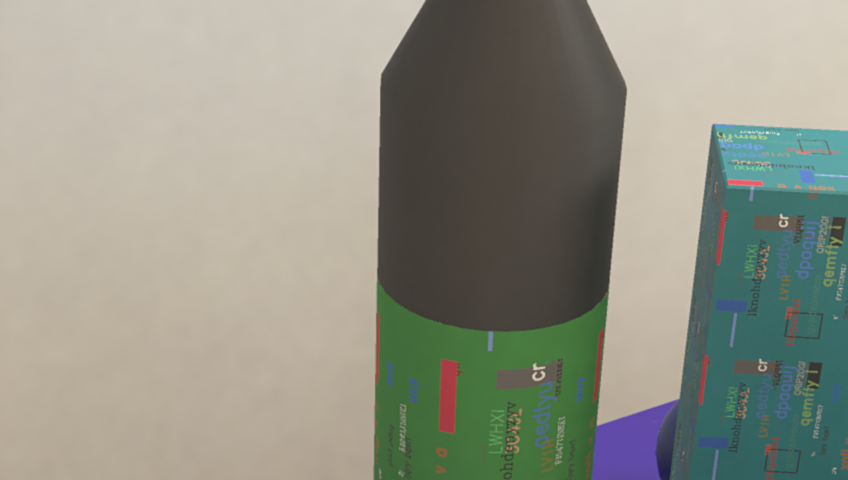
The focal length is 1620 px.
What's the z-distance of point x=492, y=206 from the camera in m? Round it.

Approx. 0.55m.

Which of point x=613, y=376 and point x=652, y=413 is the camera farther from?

Point x=613, y=376.

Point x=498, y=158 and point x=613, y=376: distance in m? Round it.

Approx. 0.63m.

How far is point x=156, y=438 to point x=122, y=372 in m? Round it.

Approx. 0.05m.

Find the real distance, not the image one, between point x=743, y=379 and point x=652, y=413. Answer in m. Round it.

Approx. 0.23m.

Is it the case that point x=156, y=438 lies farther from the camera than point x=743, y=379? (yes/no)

Yes.

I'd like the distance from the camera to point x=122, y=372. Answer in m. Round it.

Approx. 0.94m.

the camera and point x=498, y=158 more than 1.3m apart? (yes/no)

No.

